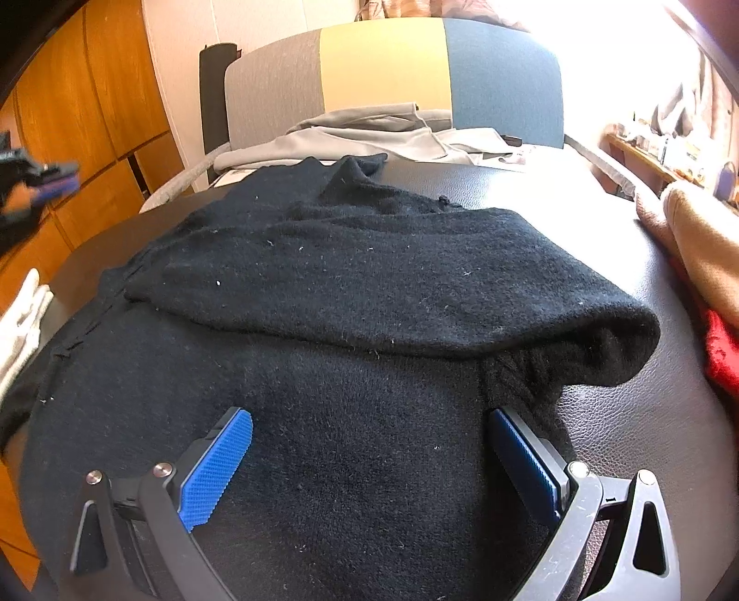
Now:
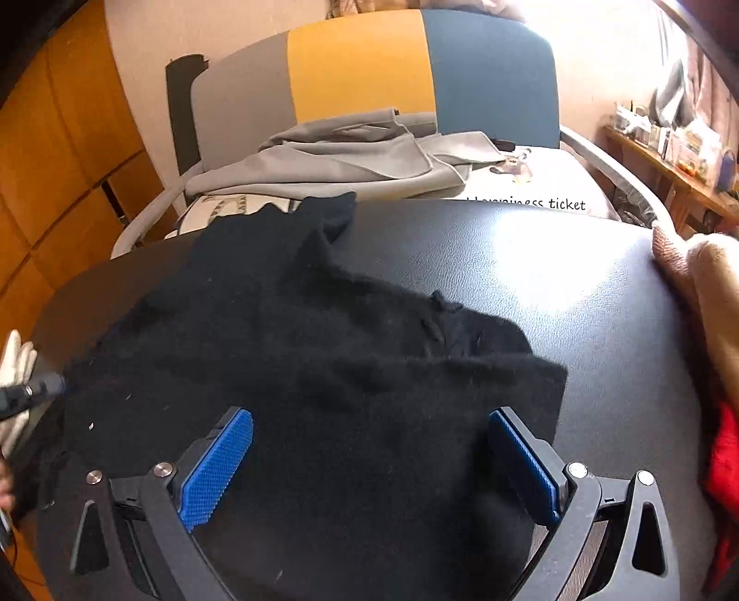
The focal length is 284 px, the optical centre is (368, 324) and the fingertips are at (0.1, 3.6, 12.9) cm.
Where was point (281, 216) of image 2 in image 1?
[320, 167]
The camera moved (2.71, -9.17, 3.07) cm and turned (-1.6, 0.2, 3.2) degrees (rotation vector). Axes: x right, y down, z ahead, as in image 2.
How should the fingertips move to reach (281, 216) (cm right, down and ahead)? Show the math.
In image 1: (320, 167)
Lens distortion: too large to triangulate
Depth ≈ 27.9 cm
Right of the camera ≈ -9.3 cm
Down from the camera ≈ -11.5 cm
Offset = (right, down, depth) - fingertips = (-9.3, -11.5, 27.9) - (0.1, 3.6, 12.9) = (-9.4, -15.1, 15.0) cm
Between the fingers? no
